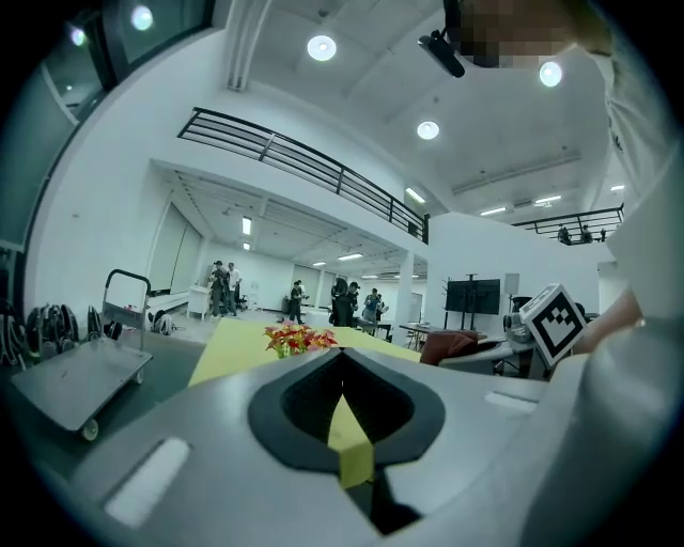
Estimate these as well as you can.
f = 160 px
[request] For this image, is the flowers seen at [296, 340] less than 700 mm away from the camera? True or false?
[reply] true
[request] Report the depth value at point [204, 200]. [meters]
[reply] 2.984 m
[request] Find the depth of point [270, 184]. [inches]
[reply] 87.5 in
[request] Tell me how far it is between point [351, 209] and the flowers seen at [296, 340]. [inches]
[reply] 116.6 in
